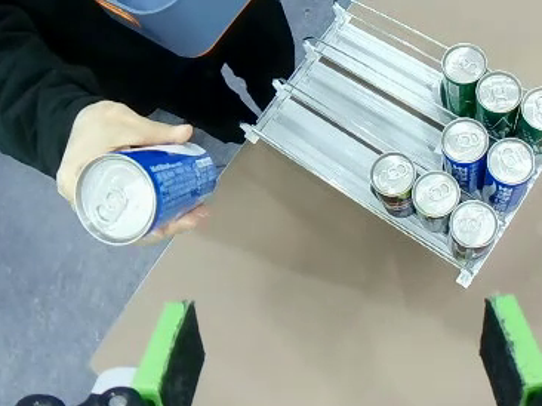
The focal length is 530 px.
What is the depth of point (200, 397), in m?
0.656
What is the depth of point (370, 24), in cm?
79.5
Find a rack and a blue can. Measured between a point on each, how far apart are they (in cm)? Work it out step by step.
Rack: pixel (362, 95), depth ~ 75.3 cm
Blue can: pixel (464, 135), depth ~ 56.1 cm
Gap in the image plane ~ 11.9 cm
Depth gap = 75.3 - 56.1 = 19.2 cm
Distance = sqrt(gap in the image plane**2 + depth gap**2) = sqrt(11.9**2 + 19.2**2) = 22.6 cm
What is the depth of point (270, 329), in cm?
67.3
